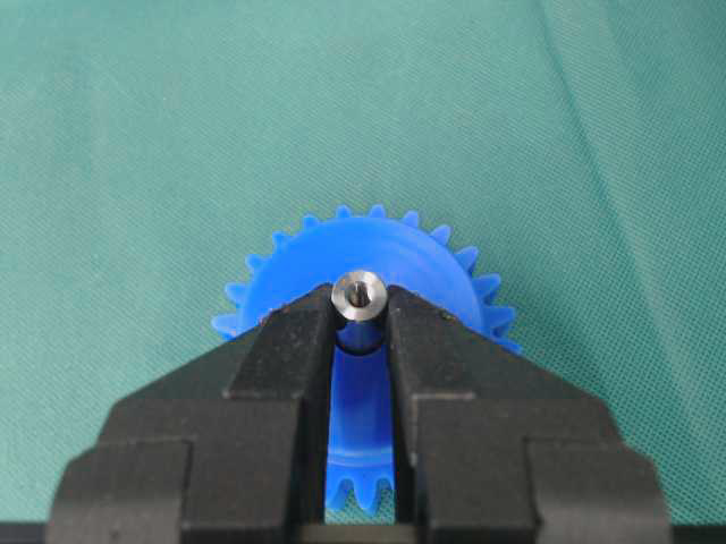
(1) Is the gap between the camera and the pin at <360, 294> smaller than 0.087 m?
Solution: No
(2) Less than 0.08 m from the camera: is that where the blue gear at <420, 266> is?
Solution: No
(3) How far into the scene is the surface at <551, 448>, counting from the camera, in metres?
Solution: 0.084
(4) Distance, the surface at <287, 76> to the pin at <360, 294>, in metres?
Solution: 0.135
(5) Please tell me the depth of the surface at <245, 476> as seen from the camera. Measure in metres.
Solution: 0.080
